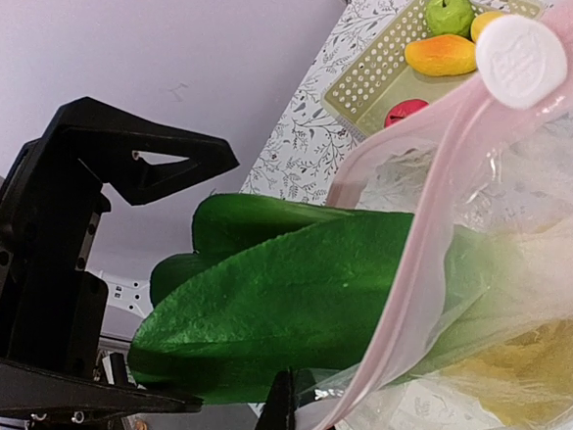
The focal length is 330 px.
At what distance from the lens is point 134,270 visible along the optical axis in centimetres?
67.6

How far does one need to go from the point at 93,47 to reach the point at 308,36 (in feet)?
1.596

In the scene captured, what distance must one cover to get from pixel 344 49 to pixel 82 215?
630 mm

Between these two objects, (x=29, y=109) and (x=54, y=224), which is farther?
(x=29, y=109)

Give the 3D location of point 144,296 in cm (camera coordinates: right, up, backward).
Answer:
(-20.8, -11.9, -45.1)

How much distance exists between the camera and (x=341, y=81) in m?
0.473

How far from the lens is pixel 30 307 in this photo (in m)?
0.108

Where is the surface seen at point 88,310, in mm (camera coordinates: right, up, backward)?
(-93, -45, -134)

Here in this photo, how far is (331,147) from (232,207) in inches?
17.50

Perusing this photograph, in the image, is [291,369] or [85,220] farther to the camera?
[85,220]

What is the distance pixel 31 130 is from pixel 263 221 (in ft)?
1.911

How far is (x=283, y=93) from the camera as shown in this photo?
740 mm

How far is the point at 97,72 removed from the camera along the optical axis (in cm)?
50.2

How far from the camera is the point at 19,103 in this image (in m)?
0.434

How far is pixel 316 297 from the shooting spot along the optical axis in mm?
102

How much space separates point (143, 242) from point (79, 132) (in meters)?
0.595

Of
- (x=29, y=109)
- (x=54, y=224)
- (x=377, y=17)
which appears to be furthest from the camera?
(x=377, y=17)

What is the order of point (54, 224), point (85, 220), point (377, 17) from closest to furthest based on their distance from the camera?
point (54, 224) < point (85, 220) < point (377, 17)

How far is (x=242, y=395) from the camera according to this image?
0.102 m

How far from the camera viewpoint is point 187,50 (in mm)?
585

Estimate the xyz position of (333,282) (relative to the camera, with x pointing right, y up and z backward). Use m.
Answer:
(0.015, -0.021, -0.104)

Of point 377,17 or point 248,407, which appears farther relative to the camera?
point 377,17

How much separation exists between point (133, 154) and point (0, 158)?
21.36 inches
